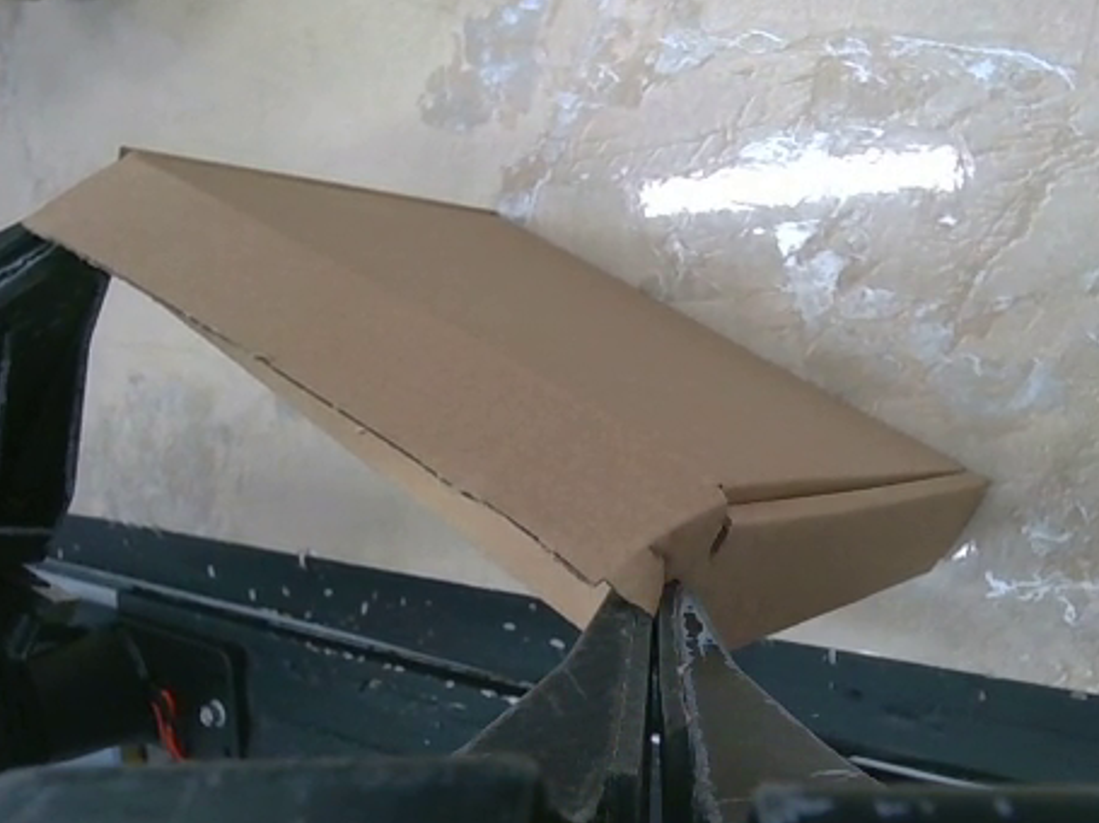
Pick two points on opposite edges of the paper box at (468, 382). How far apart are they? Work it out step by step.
Physical span ≈ 21.2 cm
Endpoints: (86, 178), (865, 595)
Apparent span = √((865 - 86)² + (595 - 178)²) = 884 px
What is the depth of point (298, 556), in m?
0.45
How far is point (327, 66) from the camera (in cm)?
38.4
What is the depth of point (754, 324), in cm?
29.0
